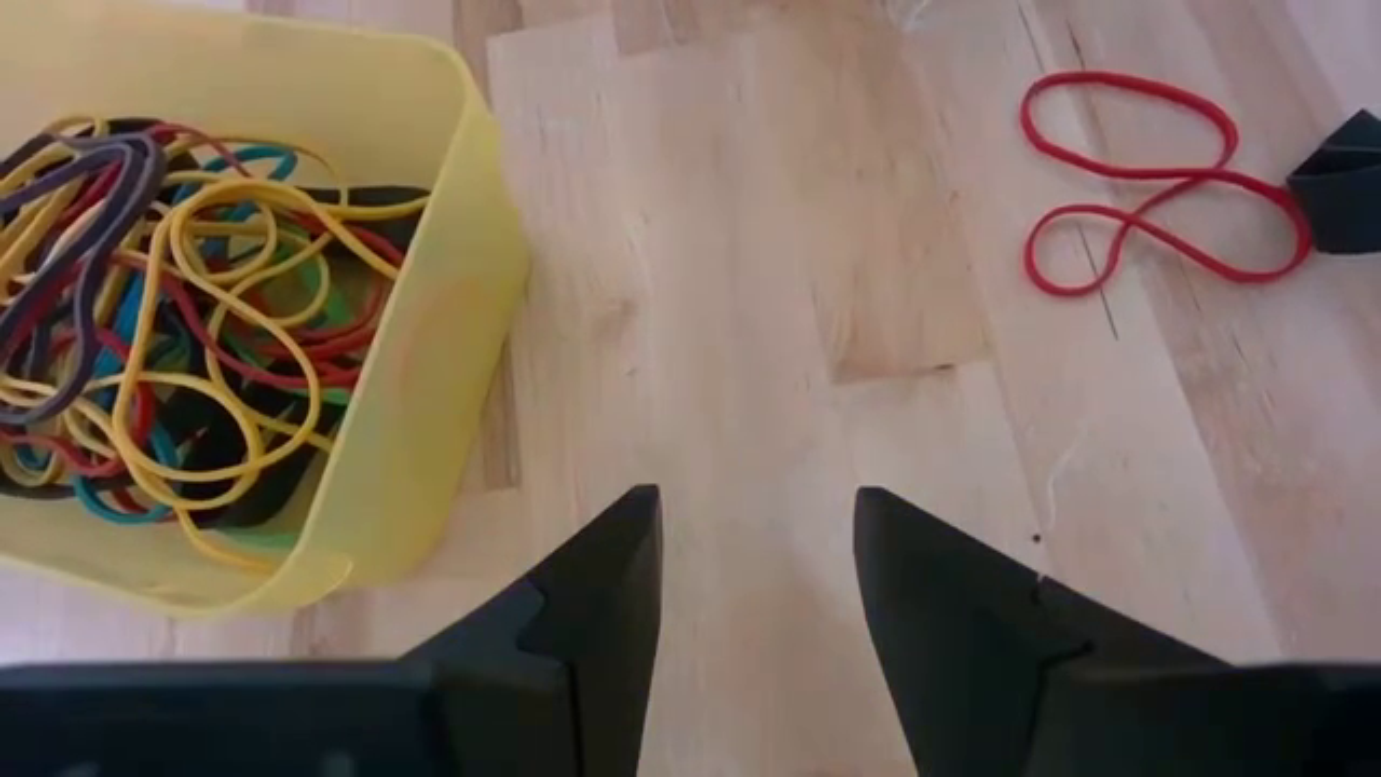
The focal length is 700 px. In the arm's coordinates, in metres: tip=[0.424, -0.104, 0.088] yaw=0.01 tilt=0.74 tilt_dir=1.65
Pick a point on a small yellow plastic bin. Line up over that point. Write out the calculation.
Small yellow plastic bin: at (367, 96)
Going straight down, the gripper lands at: (757, 578)
Gap right in the picture ≈ -0.092 m
Gap up in the picture ≈ 0.108 m
Picture right, in the arm's axes = (cos(yaw), sin(yaw)) = (cos(0.01), sin(0.01)) = (1.000, 0.010)
Picture up, in the arm's axes = (-sin(yaw), cos(yaw)) = (-0.010, 1.000)
Move = gap right × picture right + gap up × picture up = -0.092 × (1.000, 0.010) + 0.108 × (-0.010, 1.000) = (-0.093, 0.107) m
New position = tip + move = (0.424, -0.104) + (-0.093, 0.107) = (0.331, 0.003) m
Distance to move = √((-0.093)² + 0.107²) = 0.142 m
Already lined up (within 0.02 m)? 0.142 ≥ 0.02, so no
